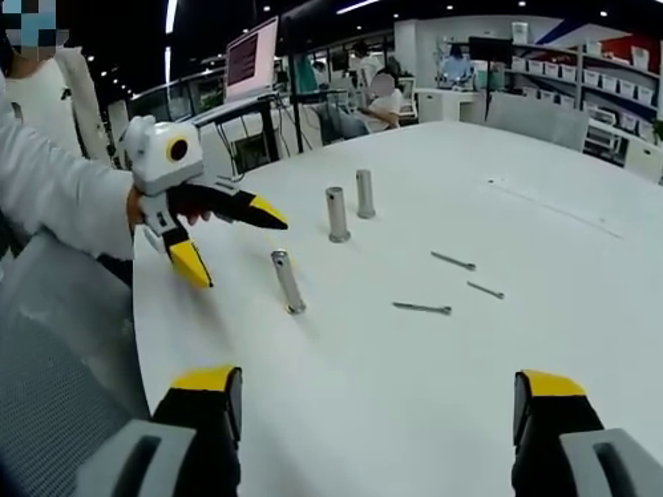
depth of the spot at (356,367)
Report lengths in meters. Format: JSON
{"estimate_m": 0.195}
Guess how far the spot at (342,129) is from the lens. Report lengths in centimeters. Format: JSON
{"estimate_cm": 225.7}
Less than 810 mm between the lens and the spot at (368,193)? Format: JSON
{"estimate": true}
